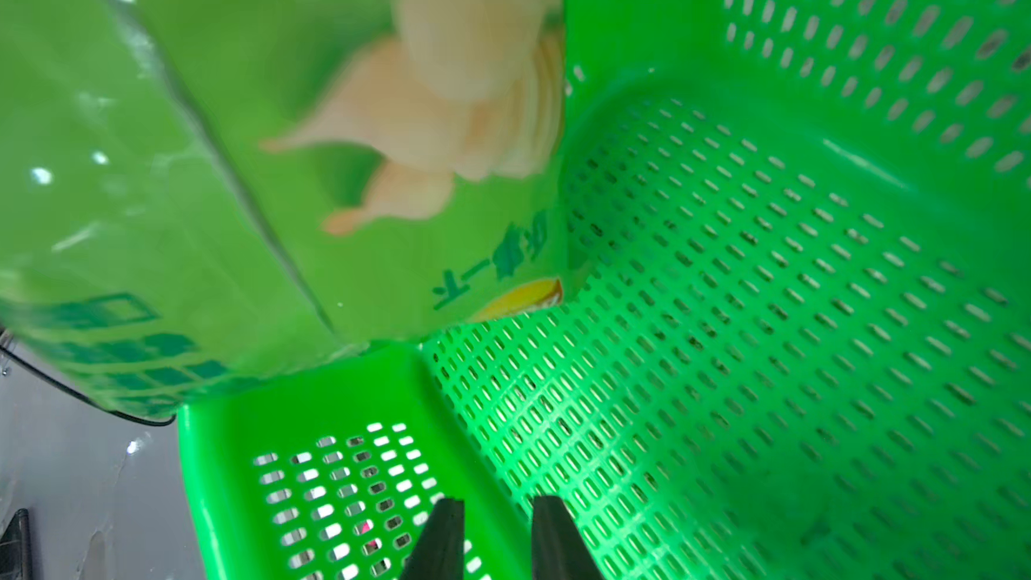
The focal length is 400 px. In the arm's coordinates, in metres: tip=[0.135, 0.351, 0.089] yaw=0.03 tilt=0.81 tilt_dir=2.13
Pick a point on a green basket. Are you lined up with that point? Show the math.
Green basket: pixel (776, 410)
Spot straight below the gripper: (579, 469)
Offset right in the picture ≈ 0.070 m
Offset up in the picture ≈ 0.024 m
Picture right, in the arm's axes = (cos(yaw), sin(yaw)) = (cos(0.03), sin(0.03)) = (1.000, 0.030)
Picture up, in the arm's axes = (-sin(yaw), cos(yaw)) = (-0.030, 1.000)
Move = offset right × picture right + offset up × picture up = 0.070 × (1.000, 0.030) + 0.024 × (-0.030, 1.000) = (0.069, 0.026) m
Target = tip + move = (0.135, 0.351) + (0.069, 0.026) = (0.204, 0.377) m
Length of the move = √(0.069² + 0.026²) = 0.074 m
Lined up (within 0.02 m)? 0.074 ≥ 0.02, so no
